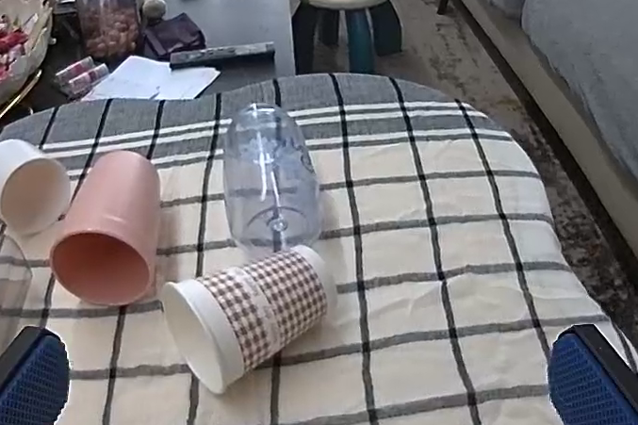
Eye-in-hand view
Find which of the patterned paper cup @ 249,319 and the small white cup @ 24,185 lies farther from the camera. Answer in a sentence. Between the patterned paper cup @ 249,319 and the small white cup @ 24,185, the object deeper in the scene is the small white cup.
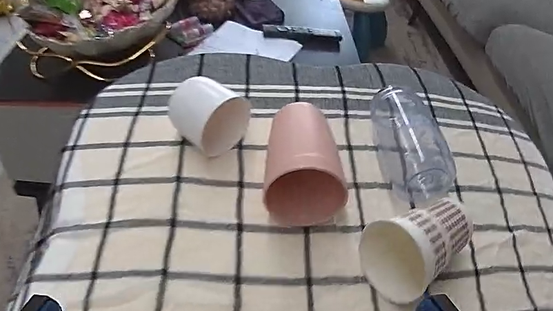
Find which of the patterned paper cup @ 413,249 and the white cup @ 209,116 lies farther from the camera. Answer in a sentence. Between the patterned paper cup @ 413,249 and the white cup @ 209,116, the object deeper in the scene is the white cup.
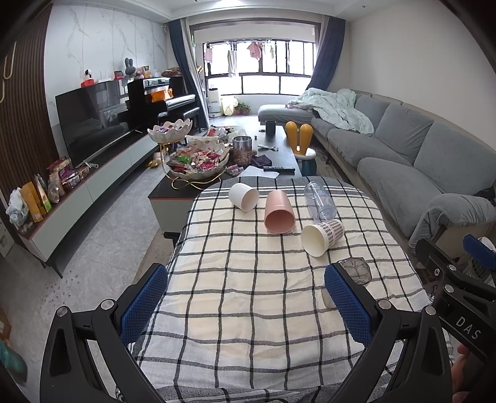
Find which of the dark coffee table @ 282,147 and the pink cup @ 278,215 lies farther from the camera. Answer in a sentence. Between the dark coffee table @ 282,147 and the pink cup @ 278,215, the object deeper in the scene is the dark coffee table.
